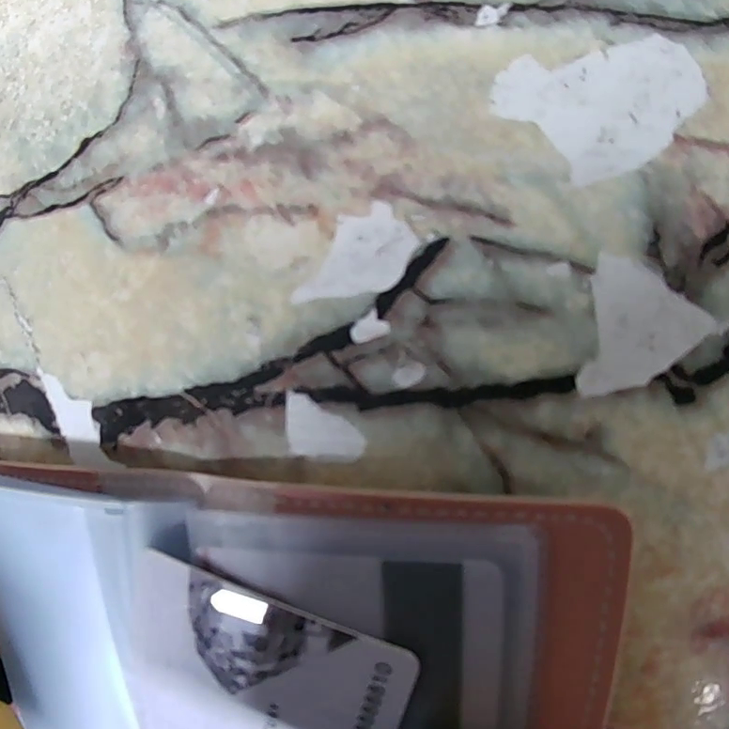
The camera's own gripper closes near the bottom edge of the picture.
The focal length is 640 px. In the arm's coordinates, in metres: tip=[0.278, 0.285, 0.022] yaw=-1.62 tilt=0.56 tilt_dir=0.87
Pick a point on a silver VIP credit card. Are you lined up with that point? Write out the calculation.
Silver VIP credit card: at (269, 720)
Where the gripper would land: (338, 677)
Gap right in the image ≈ -0.013 m
Gap up in the image ≈ -0.014 m
Image right, in the arm's axes = (cos(yaw), sin(yaw)) = (cos(-1.62), sin(-1.62)) = (-0.049, -0.999)
Image up, in the arm's axes = (-sin(yaw), cos(yaw)) = (0.999, -0.049)
Move = gap right * image right + gap up * image up = -0.013 * (-0.049, -0.999) + (-0.014) * (0.999, -0.049) = (-0.013, 0.014) m
New position = tip + move = (0.278, 0.285) + (-0.013, 0.014) = (0.265, 0.299) m
Length of the move = sqrt((-0.013)^2 + 0.014^2) = 0.019 m
Lined up (within 0.02 m)? 0.019 < 0.02, so yes
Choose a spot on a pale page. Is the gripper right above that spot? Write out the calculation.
Pale page: at (43, 597)
Where the gripper would land: (338, 677)
Gap right in the image ≈ -0.072 m
Gap up in the image ≈ -0.001 m
Image right, in the arm's axes = (cos(yaw), sin(yaw)) = (cos(-1.62), sin(-1.62)) = (-0.049, -0.999)
Image up, in the arm's axes = (-sin(yaw), cos(yaw)) = (0.999, -0.049)
Move = gap right * image right + gap up * image up = -0.072 * (-0.049, -0.999) + (-0.001) * (0.999, -0.049) = (0.003, 0.072) m
New position = tip + move = (0.278, 0.285) + (0.003, 0.072) = (0.281, 0.357) m
Length of the move = sqrt(0.003^2 + 0.072^2) = 0.072 m
Lined up (within 0.02 m)? 0.072 >= 0.02, so no
